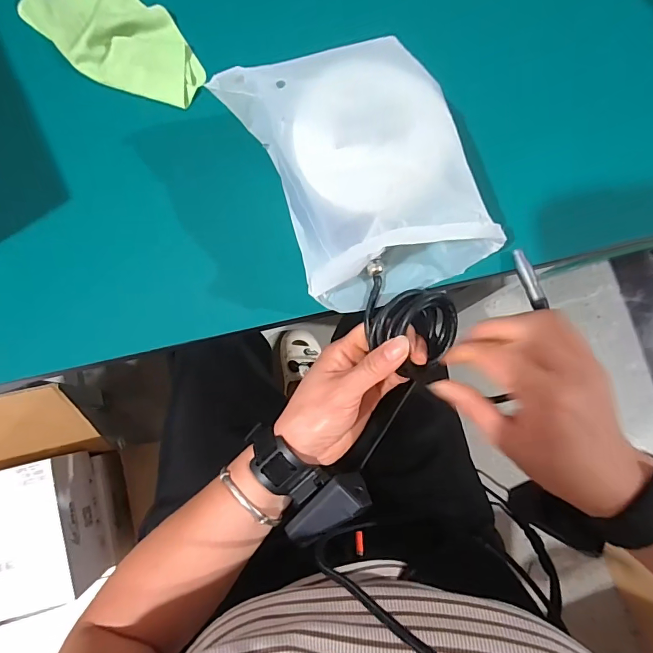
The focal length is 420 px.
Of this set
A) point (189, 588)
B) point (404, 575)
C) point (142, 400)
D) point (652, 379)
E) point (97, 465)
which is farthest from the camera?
point (652, 379)

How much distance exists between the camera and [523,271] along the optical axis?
1.131ft

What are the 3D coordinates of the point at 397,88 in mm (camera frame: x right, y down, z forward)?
(42, -143, 272)

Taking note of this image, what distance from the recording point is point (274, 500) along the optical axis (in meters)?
0.325

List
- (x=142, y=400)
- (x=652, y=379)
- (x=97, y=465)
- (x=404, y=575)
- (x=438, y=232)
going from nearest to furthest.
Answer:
(x=438, y=232) → (x=404, y=575) → (x=97, y=465) → (x=142, y=400) → (x=652, y=379)

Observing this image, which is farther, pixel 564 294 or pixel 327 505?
pixel 564 294

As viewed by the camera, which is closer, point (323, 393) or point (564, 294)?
point (323, 393)

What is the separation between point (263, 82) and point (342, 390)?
0.207 m

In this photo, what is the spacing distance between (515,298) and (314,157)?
1024 mm

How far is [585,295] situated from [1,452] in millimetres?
1439

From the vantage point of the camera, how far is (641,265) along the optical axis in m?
1.233

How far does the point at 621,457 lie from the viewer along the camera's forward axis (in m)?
0.274

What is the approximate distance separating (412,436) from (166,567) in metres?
0.328

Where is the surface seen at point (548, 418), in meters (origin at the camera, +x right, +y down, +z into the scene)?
(0.133, 0.057, 0.263)

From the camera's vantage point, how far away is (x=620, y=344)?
1227 mm

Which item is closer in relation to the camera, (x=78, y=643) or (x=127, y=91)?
(x=78, y=643)

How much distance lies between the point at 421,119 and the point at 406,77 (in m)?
0.029

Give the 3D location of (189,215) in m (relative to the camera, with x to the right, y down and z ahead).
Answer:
(-0.110, -0.087, 0.338)

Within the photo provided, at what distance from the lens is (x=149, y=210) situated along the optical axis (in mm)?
333

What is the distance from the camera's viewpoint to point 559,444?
268mm

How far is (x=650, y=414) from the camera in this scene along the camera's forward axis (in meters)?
1.224

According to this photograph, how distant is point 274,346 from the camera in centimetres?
103.2
